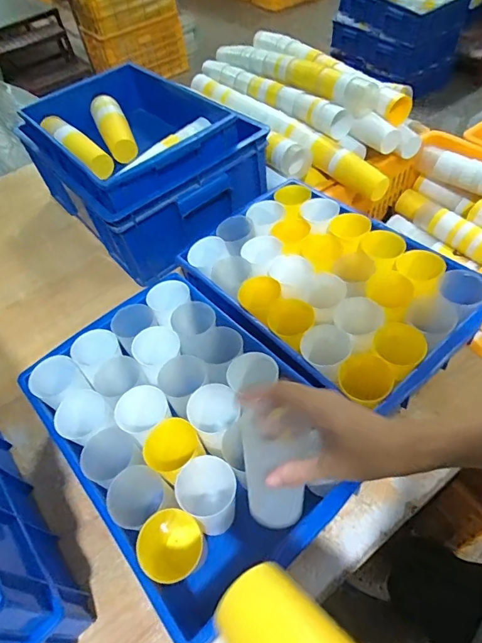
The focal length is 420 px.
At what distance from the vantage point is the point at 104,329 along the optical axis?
1.975ft

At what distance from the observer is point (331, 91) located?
92.3 centimetres

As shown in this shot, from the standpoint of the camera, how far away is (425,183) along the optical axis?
1.000 m

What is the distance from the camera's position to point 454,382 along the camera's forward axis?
598 mm

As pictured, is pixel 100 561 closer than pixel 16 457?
Yes

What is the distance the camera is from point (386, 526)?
19.62 inches

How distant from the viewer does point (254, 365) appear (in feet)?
1.756

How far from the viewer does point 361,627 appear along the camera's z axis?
1.003 m

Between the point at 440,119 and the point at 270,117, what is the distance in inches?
71.85

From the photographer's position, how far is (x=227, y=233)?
2.366 feet

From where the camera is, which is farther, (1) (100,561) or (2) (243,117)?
(2) (243,117)

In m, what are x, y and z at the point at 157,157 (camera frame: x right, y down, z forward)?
(-0.136, -0.265, 0.686)

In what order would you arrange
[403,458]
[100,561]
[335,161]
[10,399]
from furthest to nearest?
[335,161], [10,399], [100,561], [403,458]

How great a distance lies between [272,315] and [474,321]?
0.262m

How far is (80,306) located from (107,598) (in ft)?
1.598

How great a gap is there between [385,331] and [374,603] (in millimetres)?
832

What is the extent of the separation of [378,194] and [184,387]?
0.560 m

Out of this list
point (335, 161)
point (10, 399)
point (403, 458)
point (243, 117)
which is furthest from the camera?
point (335, 161)

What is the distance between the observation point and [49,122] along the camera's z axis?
0.847 meters

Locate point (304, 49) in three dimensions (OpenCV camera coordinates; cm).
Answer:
(16.5, -70.5, 109.7)

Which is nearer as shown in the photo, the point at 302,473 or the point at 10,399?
the point at 302,473

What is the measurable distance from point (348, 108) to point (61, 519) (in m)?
0.908

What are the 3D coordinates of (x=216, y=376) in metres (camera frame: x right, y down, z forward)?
(-0.031, 0.070, 0.542)
